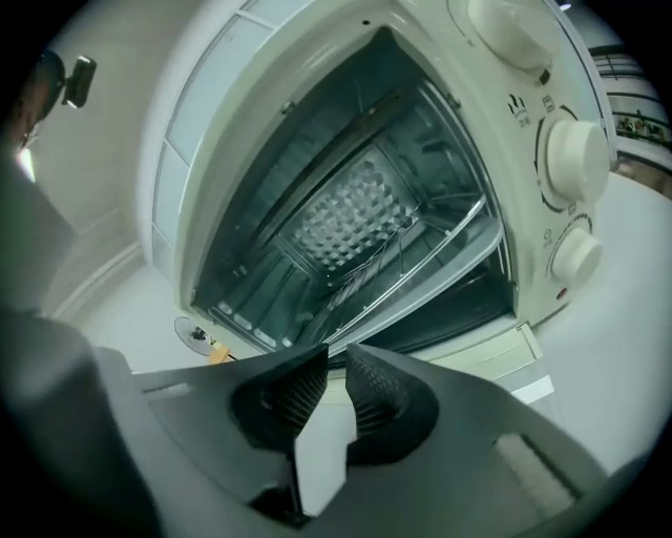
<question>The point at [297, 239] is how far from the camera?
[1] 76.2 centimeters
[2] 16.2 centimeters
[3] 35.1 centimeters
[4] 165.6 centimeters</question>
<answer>3</answer>
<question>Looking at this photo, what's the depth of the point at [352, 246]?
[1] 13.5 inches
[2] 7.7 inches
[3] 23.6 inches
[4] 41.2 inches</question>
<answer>1</answer>
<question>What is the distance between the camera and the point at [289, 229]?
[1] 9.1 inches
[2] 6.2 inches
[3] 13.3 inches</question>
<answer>3</answer>
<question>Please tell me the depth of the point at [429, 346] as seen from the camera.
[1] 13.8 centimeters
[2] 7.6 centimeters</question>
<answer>1</answer>
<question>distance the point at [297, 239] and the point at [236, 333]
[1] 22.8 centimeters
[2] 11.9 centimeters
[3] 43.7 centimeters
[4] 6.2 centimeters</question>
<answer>1</answer>
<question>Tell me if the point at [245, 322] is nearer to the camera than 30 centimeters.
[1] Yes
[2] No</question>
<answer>1</answer>
